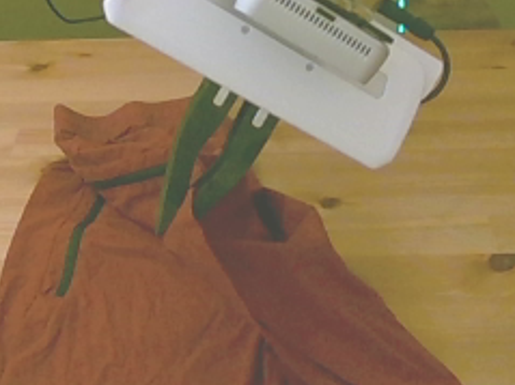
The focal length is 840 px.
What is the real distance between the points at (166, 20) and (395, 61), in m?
0.141
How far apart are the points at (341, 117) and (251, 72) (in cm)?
6.3
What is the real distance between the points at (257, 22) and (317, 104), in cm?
6.2
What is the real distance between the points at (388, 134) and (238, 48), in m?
0.110
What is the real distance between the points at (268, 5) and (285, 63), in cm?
3.6
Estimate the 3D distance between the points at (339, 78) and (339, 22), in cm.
3.4
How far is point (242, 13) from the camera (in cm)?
49.3
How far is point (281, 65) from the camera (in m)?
0.501
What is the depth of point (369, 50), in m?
0.508
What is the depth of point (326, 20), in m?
0.491
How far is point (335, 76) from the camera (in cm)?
50.8
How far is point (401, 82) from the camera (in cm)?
51.5
